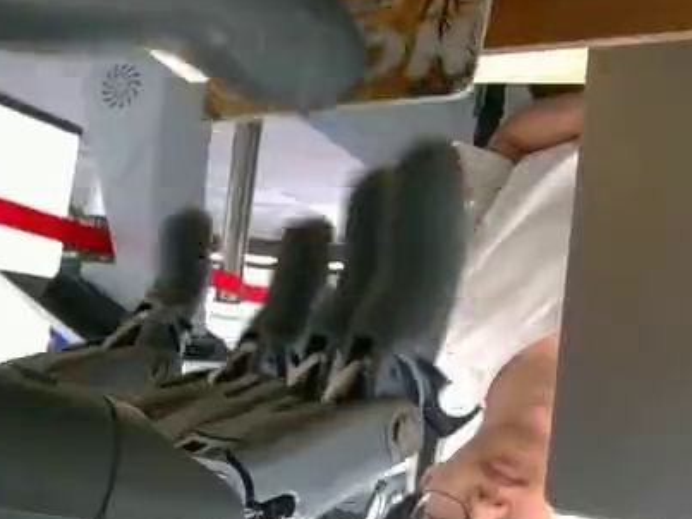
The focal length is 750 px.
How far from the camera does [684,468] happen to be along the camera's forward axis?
0.254 meters

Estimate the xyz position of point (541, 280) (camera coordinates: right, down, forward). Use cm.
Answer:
(21.7, 2.4, 82.5)

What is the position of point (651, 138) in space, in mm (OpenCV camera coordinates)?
(122, -49, 295)

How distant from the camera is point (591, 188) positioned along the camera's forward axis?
11.56 inches

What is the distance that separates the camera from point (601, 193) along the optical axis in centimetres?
29.2

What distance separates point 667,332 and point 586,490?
0.211ft

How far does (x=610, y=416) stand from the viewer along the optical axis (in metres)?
0.264

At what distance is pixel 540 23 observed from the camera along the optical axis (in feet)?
0.467

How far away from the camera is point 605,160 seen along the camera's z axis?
0.297 meters

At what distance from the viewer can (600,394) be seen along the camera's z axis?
0.878 feet

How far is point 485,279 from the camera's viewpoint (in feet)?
2.793

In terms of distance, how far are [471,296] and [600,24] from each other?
73.6 cm

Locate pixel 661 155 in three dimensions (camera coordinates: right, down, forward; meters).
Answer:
(0.125, -0.041, 0.292)

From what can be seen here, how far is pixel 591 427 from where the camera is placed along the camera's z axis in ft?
0.868
